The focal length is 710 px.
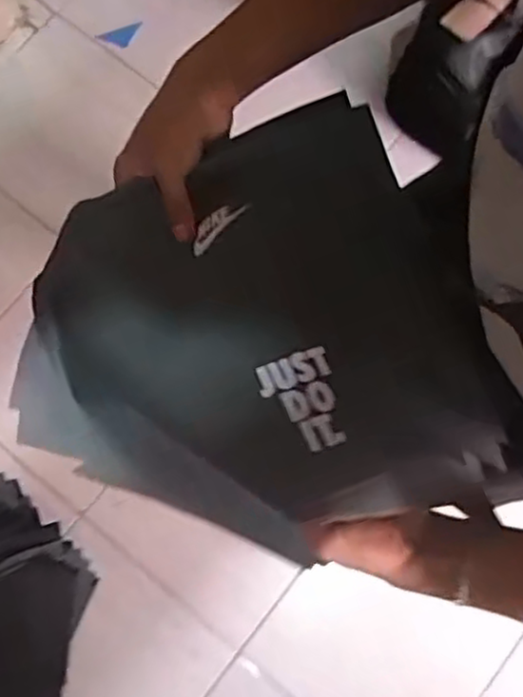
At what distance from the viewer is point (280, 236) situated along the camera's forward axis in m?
0.524

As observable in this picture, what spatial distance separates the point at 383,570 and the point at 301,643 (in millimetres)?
951

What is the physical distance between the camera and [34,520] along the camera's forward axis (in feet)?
4.396

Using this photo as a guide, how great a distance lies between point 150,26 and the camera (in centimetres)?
149.9

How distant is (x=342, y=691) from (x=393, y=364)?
1.005 m

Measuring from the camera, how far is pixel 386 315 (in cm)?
49.9

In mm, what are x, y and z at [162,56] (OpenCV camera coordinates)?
(-212, -625, 1496)

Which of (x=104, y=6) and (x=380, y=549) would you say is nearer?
(x=380, y=549)

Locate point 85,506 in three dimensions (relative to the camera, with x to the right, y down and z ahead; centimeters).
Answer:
(-33.3, 29.7, 134.4)

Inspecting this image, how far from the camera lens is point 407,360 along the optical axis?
488 mm

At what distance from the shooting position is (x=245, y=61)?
50.7 centimetres

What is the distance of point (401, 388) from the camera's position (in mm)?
482

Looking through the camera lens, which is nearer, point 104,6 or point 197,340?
point 197,340

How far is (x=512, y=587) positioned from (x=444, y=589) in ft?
0.135

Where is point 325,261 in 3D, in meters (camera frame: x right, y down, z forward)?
(0.047, -0.063, 0.516)

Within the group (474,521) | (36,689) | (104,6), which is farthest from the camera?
(104,6)

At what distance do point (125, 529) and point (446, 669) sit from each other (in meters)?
0.638

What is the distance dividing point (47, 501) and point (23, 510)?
0.153ft

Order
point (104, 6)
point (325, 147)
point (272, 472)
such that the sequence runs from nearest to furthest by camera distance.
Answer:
1. point (272, 472)
2. point (325, 147)
3. point (104, 6)

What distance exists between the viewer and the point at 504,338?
0.436 metres

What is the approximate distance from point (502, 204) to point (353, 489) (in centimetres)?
19.1

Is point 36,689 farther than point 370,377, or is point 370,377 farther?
point 36,689

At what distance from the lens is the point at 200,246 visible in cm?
52.7
